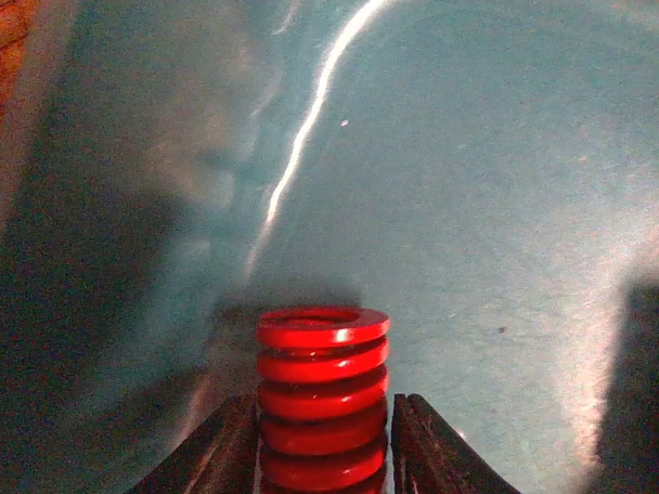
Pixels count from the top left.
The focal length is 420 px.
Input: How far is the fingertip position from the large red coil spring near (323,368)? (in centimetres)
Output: approximately 1.9 cm
